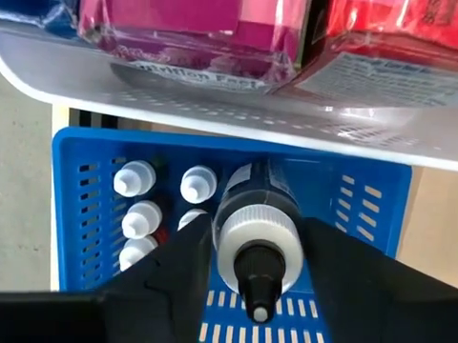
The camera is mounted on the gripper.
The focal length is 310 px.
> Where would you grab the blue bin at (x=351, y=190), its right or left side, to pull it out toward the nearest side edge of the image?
right
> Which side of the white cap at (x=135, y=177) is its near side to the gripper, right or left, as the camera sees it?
right
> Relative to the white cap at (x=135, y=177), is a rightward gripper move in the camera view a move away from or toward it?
away from
